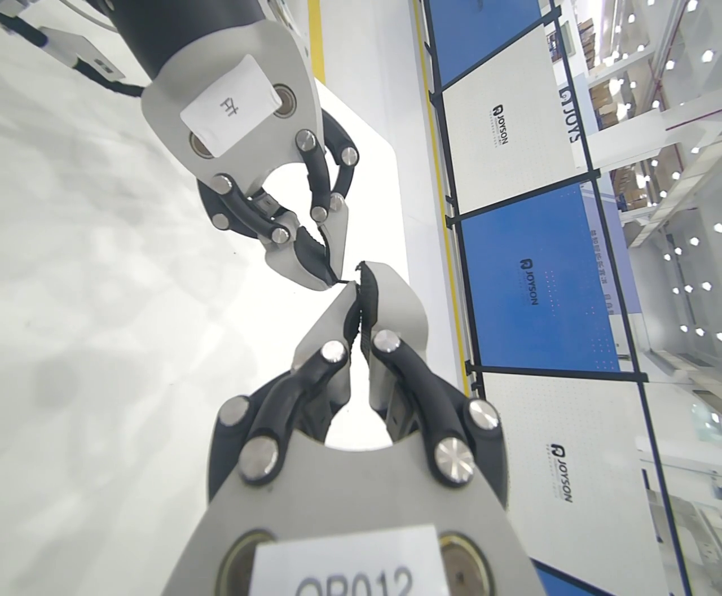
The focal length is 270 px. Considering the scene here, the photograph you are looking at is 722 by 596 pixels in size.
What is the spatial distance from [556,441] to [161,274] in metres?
2.519

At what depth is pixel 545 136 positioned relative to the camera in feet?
6.612

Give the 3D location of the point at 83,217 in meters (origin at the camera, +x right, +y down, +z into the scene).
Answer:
(-0.225, -0.054, 0.198)

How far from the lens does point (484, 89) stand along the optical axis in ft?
7.704

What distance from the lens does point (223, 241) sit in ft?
0.917

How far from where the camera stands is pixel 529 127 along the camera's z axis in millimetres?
2093

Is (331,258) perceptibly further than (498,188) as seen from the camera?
No

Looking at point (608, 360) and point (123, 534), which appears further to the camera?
point (608, 360)

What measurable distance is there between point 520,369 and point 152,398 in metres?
2.381

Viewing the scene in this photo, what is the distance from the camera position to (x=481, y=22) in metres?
2.395

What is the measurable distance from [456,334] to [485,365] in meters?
0.361

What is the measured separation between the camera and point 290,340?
327 millimetres

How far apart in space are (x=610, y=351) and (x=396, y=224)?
6.571 feet

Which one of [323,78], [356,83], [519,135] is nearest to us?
[323,78]

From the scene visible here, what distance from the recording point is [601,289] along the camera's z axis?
174.6cm

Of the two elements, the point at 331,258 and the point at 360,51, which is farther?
the point at 360,51

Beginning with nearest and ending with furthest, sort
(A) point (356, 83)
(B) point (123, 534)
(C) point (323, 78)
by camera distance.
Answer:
(B) point (123, 534) < (C) point (323, 78) < (A) point (356, 83)

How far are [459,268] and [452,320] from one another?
0.538 meters

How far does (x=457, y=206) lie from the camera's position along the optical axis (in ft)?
8.100

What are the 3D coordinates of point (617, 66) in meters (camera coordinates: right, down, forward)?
(3.916, -3.393, 3.924)

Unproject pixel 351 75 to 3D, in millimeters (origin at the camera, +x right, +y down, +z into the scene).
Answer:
(-86, -1357, 1637)

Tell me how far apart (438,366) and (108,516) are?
1962 mm

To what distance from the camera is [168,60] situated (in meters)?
0.111
